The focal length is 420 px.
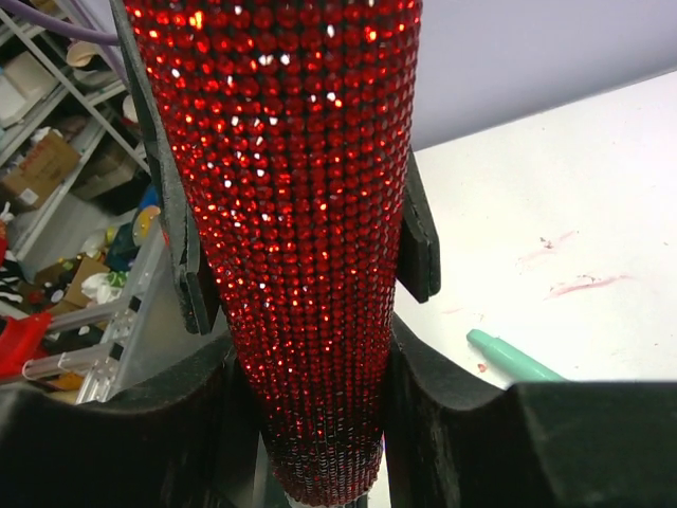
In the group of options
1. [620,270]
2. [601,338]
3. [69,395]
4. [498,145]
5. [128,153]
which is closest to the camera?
[601,338]

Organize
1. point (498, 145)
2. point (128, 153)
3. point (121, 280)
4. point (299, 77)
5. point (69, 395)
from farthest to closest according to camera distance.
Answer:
point (128, 153), point (121, 280), point (69, 395), point (498, 145), point (299, 77)

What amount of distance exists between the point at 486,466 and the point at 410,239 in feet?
0.15

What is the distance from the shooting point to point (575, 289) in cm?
54.8

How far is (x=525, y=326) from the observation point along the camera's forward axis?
0.55 m

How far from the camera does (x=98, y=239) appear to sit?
2.27 meters

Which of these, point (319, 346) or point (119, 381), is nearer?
point (319, 346)

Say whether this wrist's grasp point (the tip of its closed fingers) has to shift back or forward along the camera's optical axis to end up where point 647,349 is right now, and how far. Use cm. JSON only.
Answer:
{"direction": "forward", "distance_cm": 32.2}

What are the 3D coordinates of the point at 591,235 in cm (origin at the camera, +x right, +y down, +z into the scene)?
(35.7, -3.0, 58.7)

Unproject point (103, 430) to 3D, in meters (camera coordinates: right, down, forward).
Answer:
(-0.026, 0.019, 0.044)

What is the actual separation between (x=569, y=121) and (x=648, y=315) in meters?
0.40

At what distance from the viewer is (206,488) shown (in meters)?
0.07

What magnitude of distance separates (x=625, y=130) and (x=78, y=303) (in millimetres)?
1985

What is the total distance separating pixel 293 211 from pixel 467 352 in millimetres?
541

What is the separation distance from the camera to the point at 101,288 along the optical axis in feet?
5.64

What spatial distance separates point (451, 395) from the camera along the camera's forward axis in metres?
0.07

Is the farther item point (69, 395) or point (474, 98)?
point (69, 395)

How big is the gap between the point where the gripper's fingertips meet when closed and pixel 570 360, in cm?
46.2

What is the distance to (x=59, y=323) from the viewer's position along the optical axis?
949 mm

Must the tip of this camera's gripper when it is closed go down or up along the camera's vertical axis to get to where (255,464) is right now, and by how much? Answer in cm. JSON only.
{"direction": "down", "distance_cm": 3.2}

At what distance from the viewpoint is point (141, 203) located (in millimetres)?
2292

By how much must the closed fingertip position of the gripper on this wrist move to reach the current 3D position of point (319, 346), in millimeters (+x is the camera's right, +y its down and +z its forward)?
(2, -2, -68)

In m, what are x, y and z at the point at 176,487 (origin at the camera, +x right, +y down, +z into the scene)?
(-0.025, 0.034, 0.061)

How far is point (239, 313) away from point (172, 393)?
0.059ft

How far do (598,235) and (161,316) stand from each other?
81.2 centimetres

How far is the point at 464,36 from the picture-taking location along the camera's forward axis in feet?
2.38

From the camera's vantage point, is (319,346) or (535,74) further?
(535,74)
